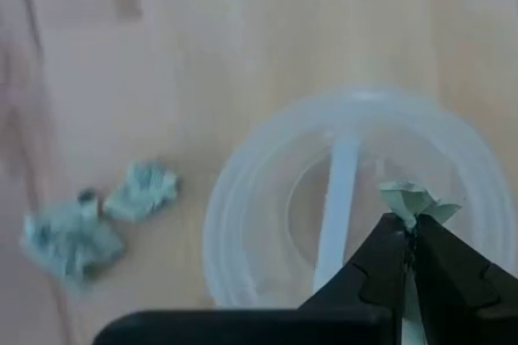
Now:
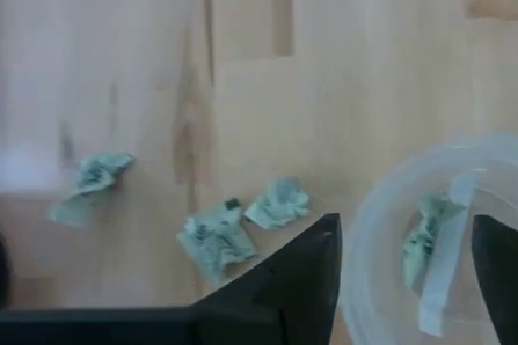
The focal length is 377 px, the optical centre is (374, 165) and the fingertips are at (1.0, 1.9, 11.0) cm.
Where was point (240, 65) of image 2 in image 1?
[73, 30]
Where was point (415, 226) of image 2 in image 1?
[298, 195]
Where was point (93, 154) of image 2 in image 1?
out of view
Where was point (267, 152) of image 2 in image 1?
[121, 133]
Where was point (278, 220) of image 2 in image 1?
[143, 209]
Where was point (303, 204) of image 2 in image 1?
[169, 186]
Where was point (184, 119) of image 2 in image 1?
[9, 103]
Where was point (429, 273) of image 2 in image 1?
[318, 242]
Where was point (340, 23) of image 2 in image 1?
out of view
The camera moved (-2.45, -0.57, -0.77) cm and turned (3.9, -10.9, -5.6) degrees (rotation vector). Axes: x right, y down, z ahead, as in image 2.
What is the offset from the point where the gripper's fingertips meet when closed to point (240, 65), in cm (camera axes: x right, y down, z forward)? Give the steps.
In image 1: (73, 30)
Lens distortion: small
Corrected for the turn = (73, 30) rotated by (-3.9, 10.9, 5.6) degrees = (192, 50)
Shift in x = 192 − 240 = -48 px
Pixels from centre = 192 − 374 = -182 px
Depth = (focal length × move right − pixels from centre × move ahead) ÷ shift = (377 × (-2.45) − (-182) × (-0.77)) ÷ (-48) = (-923.65 − 140.14) ÷ (-48) = -1063.79 ÷ (-48) = 22.2 cm
Right of the camera = (x − centre x) × depth ÷ focal length = (240 − 374) × 22.2 ÷ 377 = -7.9 cm
Down from the camera = (y − centre y) × depth ÷ focal length = (65 − 165) × 22.2 ÷ 377 = -5.9 cm
From the fingertips = (right, down, depth) − fingertips = (-7.9, -5.9, 22.2) − (1.0, 1.9, 11.0) = (-8.9, -7.8, 11.2) cm
Between the fingers? no
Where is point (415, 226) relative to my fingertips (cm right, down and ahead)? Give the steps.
In image 1: (298, 195)
Lens distortion: small
Corrected for the turn = (298, 195) rotated by (-3.9, 10.9, 5.6) degrees = (367, 216)
Shift in x = 367 − 415 = -48 px
Pixels from centre = 367 − 374 = -7 px
Depth = (focal length × move right − pixels from centre × move ahead) ÷ shift = (377 × (-2.45) − (-7) × (-0.77)) ÷ (-48) = (-923.65 − 5.39) ÷ (-48) = -929.04 ÷ (-48) = 19.4 cm
Right of the camera = (x − centre x) × depth ÷ focal length = (415 − 374) × 19.4 ÷ 377 = 2.1 cm
Down from the camera = (y − centre y) × depth ÷ focal length = (226 − 165) × 19.4 ÷ 377 = 3.1 cm
From the fingertips = (right, down, depth) − fingertips = (2.1, 3.1, 19.4) − (1.0, 1.9, 11.0) = (1.1, 1.2, 8.4) cm
Between the fingers? no
